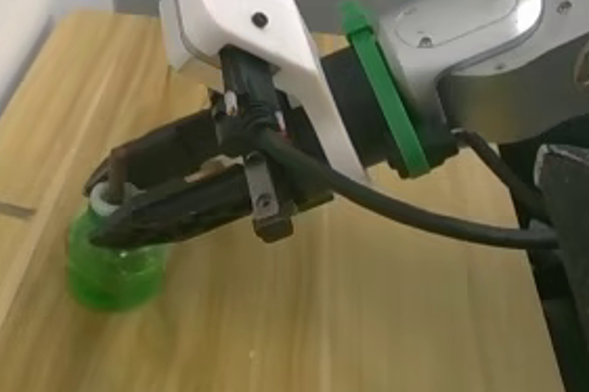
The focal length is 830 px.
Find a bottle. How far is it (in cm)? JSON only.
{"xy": [112, 271], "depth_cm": 34.3}
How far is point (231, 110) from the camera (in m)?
0.263
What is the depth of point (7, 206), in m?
0.404
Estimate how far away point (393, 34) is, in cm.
29.3
